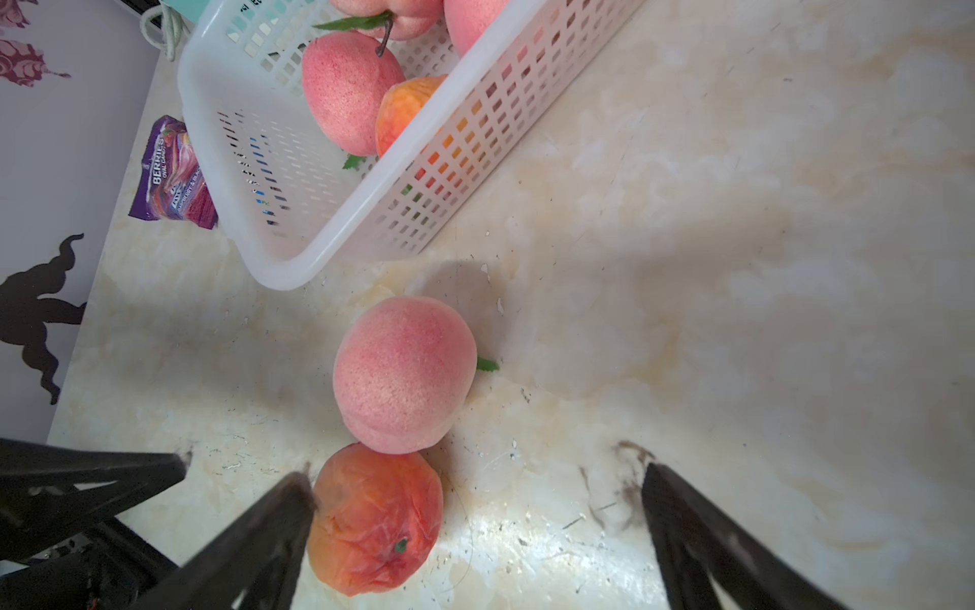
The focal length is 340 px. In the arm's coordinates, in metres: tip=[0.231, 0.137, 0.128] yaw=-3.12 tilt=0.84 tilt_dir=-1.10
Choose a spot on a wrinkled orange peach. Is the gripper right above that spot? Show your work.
Wrinkled orange peach: pixel (374, 532)
Spot straight below the gripper: (568, 442)
Gap right in the picture ~ -0.085 m
Gap up in the picture ~ -0.038 m
Picture right, in the arm's axes = (cos(yaw), sin(yaw)) = (cos(-3.12), sin(-3.12)) = (-1.000, -0.022)
Picture up, in the arm's axes = (-sin(yaw), cos(yaw)) = (0.022, -1.000)
Move = gap right * picture right + gap up * picture up = -0.085 * (-1.000, -0.022) + (-0.038) * (0.022, -1.000) = (0.084, 0.040) m
Target = tip + move = (0.231, 0.137) + (0.084, 0.040) = (0.315, 0.177) m
Length of the move = sqrt(0.084**2 + 0.040**2) = 0.093 m
Lined up (within 0.02 m)? 0.093 >= 0.02, so no
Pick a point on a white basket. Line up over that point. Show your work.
White basket: pixel (299, 208)
Spot straight below the gripper: (568, 442)
Gap right in the picture ~ -0.157 m
Gap up in the picture ~ 0.137 m
Picture right, in the arm's axes = (cos(yaw), sin(yaw)) = (cos(-3.12), sin(-3.12)) = (-1.000, -0.022)
Picture up, in the arm's axes = (-sin(yaw), cos(yaw)) = (0.022, -1.000)
Move = gap right * picture right + gap up * picture up = -0.157 * (-1.000, -0.022) + 0.137 * (0.022, -1.000) = (0.160, -0.134) m
Target = tip + move = (0.231, 0.137) + (0.160, -0.134) = (0.391, 0.003) m
Length of the move = sqrt(0.160**2 + (-0.134)**2) = 0.209 m
Lined up to begin with (within 0.02 m)? 0.209 >= 0.02, so no
